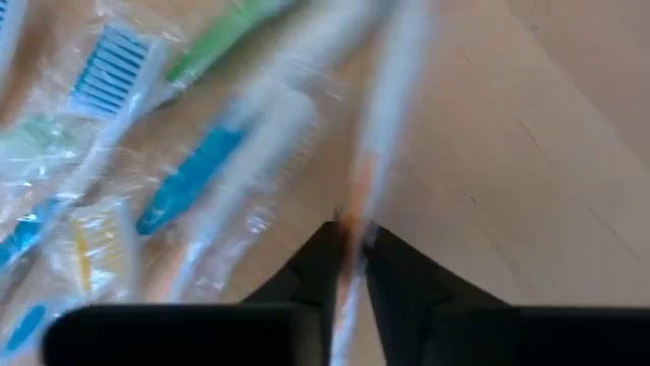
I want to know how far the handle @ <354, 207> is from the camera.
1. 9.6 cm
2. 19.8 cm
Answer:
1
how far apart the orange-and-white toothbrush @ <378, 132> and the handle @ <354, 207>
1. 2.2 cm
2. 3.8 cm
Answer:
1
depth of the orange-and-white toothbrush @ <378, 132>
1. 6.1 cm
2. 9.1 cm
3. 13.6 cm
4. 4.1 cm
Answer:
2
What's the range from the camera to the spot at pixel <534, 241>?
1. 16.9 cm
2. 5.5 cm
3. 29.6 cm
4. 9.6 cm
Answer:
4
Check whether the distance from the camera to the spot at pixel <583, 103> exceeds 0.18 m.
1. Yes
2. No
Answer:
2
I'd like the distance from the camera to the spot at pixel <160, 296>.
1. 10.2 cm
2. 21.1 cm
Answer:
1
